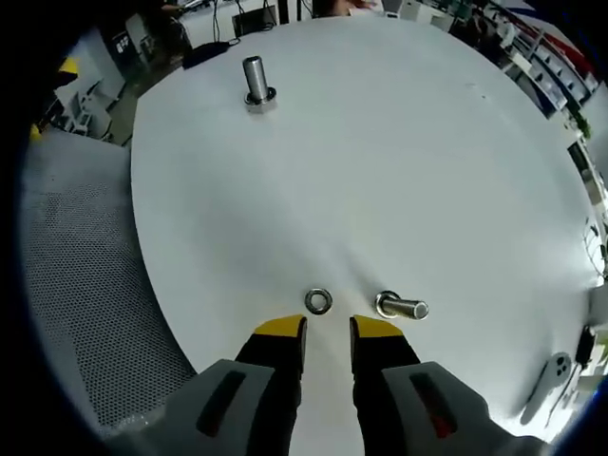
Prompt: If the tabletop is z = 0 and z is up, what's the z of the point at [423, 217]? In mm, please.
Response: Roughly 0 millimetres.

